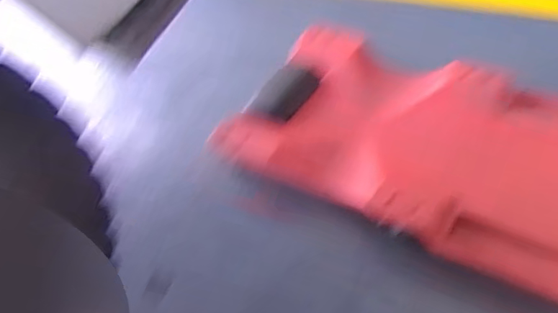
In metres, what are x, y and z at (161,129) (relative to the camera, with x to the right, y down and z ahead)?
(-0.323, -0.077, 1.543)

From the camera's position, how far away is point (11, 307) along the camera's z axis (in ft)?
2.18

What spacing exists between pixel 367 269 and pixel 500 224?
0.889ft

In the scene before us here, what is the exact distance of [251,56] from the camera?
1719 mm

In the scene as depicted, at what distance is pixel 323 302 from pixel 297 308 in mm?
55

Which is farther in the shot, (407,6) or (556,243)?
(407,6)

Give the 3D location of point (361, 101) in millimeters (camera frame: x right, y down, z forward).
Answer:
(214, -143, 1353)

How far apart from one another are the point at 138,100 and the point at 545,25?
125.2 cm

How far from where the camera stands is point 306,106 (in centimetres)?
135.3

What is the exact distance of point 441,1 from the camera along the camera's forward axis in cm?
170.2

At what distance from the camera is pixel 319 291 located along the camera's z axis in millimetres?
1085

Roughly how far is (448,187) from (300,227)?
33.8 cm

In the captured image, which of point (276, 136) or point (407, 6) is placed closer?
point (276, 136)

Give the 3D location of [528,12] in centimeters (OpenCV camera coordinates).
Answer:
(80.8, -46.6, 161.2)

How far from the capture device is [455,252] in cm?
98.1

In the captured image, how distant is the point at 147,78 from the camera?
1530mm

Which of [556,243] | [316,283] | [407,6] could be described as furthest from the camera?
[407,6]

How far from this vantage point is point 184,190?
1.30 m

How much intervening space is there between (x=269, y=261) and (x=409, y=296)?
1.069 feet

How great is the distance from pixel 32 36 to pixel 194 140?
0.58 m

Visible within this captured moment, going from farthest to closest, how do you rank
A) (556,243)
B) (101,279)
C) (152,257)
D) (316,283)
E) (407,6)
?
(407,6) > (152,257) > (316,283) > (556,243) > (101,279)

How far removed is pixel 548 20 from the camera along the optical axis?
157.0 centimetres

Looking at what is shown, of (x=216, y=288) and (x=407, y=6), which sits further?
(x=407, y=6)
